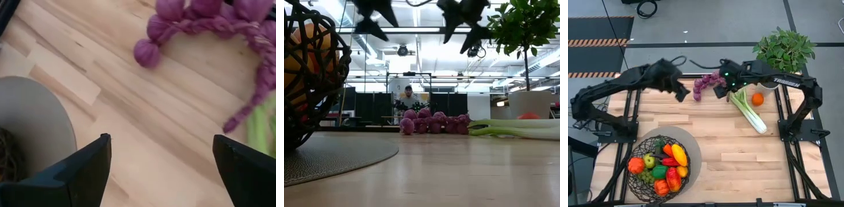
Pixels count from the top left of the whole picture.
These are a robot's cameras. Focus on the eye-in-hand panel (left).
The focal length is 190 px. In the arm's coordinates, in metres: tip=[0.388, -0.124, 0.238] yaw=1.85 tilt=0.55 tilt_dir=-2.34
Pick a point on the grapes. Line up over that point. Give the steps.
Grapes: pixel (226, 24)
Going straight down, the gripper lands at: (192, 134)
Offset right in the picture ~ 0.057 m
Offset up in the picture ~ 0.162 m
Picture right, in the arm's axes = (cos(yaw), sin(yaw)) = (cos(1.85), sin(1.85)) = (-0.276, 0.961)
Picture up, in the arm's axes = (-sin(yaw), cos(yaw)) = (-0.961, -0.276)
Move = offset right * picture right + offset up * picture up = 0.057 * (-0.276, 0.961) + 0.162 * (-0.961, -0.276) = (-0.171, 0.010) m
Goal = tip + move = (0.388, -0.124) + (-0.171, 0.010) = (0.217, -0.114) m
Length of the move = sqrt((-0.171)**2 + 0.010**2) = 0.171 m
Lined up before moving (within 0.02 m)? 0.171 >= 0.02, so no
